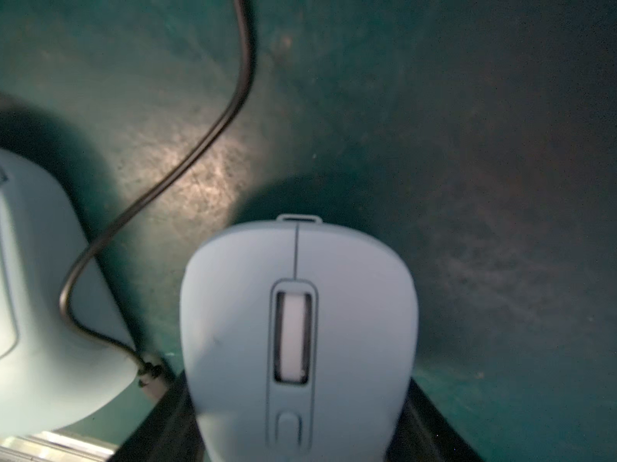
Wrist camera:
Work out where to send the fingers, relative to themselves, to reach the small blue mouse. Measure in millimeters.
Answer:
2 to the left; 40 up; 17 back
